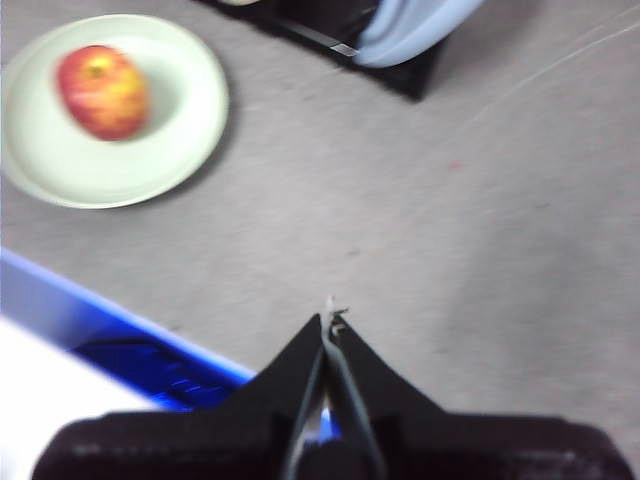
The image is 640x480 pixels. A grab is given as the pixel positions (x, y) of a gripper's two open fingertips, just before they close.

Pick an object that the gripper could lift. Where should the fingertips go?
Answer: [[57, 122], [153, 73]]

